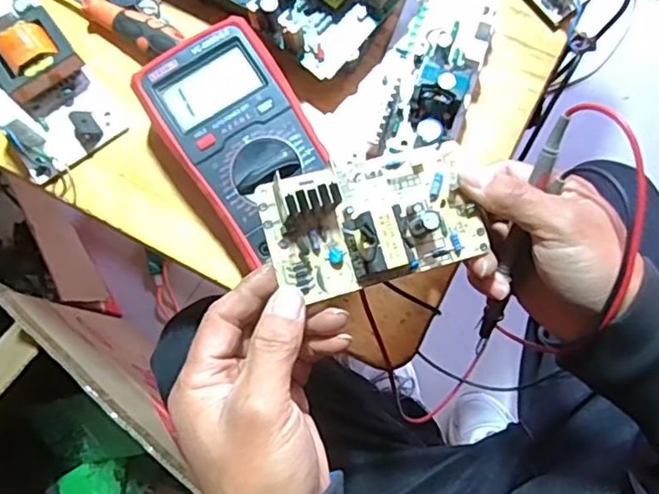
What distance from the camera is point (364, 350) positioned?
399mm

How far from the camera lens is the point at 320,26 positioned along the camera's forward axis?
411 mm

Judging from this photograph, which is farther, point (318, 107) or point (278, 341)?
point (318, 107)

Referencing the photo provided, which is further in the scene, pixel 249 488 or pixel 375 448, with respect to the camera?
pixel 375 448

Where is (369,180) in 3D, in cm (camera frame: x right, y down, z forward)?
(2.3, -3.9, 33.2)

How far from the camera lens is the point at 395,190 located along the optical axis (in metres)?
0.332

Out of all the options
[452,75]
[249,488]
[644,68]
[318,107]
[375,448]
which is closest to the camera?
[249,488]

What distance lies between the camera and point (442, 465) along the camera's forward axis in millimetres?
495

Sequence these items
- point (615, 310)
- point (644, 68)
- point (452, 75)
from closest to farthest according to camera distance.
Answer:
point (615, 310), point (452, 75), point (644, 68)

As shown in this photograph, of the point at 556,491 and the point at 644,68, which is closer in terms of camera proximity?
the point at 556,491

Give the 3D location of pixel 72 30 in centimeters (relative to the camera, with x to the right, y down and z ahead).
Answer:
(-19.9, -16.9, 45.7)

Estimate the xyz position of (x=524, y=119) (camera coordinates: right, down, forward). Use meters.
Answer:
(0.147, -0.096, 0.426)

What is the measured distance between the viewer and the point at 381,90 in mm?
435

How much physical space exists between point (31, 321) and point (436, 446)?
409mm

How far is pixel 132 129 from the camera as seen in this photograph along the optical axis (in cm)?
44.1

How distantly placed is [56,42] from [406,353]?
0.331 metres

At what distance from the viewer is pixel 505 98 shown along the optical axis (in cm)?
43.4

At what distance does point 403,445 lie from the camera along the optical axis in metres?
0.505

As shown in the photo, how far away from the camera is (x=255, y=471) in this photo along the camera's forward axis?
269 millimetres

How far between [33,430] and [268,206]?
61.5cm

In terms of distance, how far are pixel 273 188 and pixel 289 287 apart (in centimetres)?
5.5

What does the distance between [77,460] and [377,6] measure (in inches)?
27.67

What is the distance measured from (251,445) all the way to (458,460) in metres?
0.283
